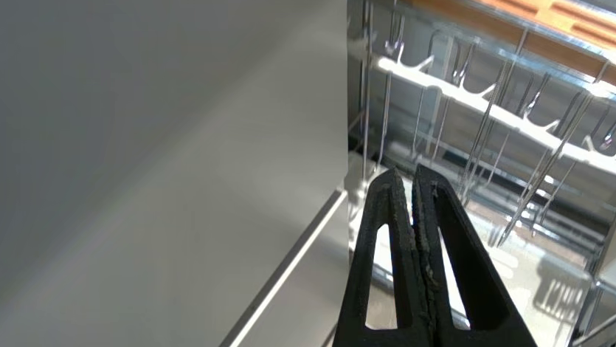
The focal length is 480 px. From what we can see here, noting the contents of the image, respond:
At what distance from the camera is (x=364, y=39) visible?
49.9cm

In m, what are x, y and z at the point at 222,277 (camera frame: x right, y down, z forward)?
(-0.058, 0.071, 0.338)

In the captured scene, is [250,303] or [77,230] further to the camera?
[250,303]

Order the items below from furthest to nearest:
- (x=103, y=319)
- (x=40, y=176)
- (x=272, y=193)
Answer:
(x=272, y=193), (x=103, y=319), (x=40, y=176)

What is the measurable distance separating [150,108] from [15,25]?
0.065 m

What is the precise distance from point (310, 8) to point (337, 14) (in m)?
0.039

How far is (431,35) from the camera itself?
47.7cm

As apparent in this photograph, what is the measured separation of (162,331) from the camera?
0.991 feet

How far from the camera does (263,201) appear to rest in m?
0.343

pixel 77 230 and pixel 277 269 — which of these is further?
pixel 277 269

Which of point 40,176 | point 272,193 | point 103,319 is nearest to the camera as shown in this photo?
point 40,176

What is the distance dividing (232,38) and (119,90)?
0.214 ft

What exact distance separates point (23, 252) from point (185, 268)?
0.111 metres

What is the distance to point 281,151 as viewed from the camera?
337 mm

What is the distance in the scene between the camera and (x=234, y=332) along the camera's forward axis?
408 millimetres

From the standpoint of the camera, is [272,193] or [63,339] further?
[272,193]

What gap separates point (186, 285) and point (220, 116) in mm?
110

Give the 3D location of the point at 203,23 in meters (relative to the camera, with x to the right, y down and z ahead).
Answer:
(-0.044, -0.064, 0.218)

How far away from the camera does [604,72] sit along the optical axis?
391 mm

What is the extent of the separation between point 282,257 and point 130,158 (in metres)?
0.226

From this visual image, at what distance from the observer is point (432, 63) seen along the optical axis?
49.2 centimetres

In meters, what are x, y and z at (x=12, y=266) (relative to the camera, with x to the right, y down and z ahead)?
(-0.106, 0.034, 0.188)

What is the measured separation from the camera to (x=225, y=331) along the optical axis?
1.261 ft
